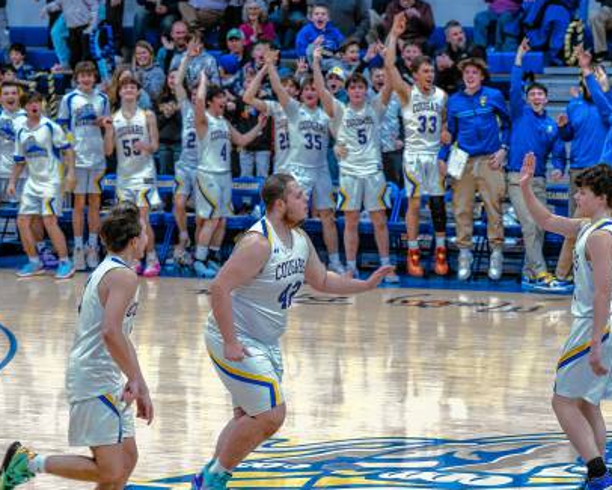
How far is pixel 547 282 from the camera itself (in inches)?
607

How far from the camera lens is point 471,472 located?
320 inches

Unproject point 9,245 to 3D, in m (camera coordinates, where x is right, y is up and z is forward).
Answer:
(-3.71, 0.00, 18.93)

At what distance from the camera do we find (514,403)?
1000 cm

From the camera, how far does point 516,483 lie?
7.87m

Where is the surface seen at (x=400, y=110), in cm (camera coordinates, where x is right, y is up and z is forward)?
(105, 149, 1665)

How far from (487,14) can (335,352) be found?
8660 mm

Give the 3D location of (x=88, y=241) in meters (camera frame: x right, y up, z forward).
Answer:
(-2.59, 0.03, 17.95)

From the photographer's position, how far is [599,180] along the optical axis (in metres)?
7.39

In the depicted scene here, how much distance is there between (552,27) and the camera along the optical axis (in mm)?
18874

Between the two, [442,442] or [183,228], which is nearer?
[442,442]

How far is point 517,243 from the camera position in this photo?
1650cm

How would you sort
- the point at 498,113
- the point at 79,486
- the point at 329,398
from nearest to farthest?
the point at 79,486 → the point at 329,398 → the point at 498,113

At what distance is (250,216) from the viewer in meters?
17.2

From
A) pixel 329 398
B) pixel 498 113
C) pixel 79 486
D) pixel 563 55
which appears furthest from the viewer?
pixel 563 55

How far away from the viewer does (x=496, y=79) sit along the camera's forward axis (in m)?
18.7

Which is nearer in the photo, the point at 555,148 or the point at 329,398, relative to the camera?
the point at 329,398

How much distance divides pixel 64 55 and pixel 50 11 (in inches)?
24.7

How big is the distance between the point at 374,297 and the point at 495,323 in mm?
2006

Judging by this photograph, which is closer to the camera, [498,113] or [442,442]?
[442,442]

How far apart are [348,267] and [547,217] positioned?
330 inches

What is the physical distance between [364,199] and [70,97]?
11.9 ft

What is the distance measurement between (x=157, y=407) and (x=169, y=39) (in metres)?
10.7
